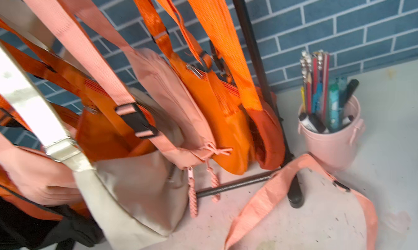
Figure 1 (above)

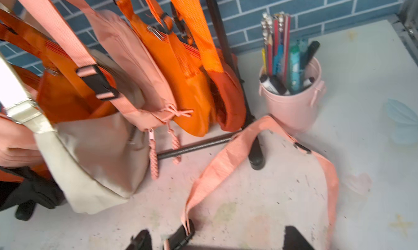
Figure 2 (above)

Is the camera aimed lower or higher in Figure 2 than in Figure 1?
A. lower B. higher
A
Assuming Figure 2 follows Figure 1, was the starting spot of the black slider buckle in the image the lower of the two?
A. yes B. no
A
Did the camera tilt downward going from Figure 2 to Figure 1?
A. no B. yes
A
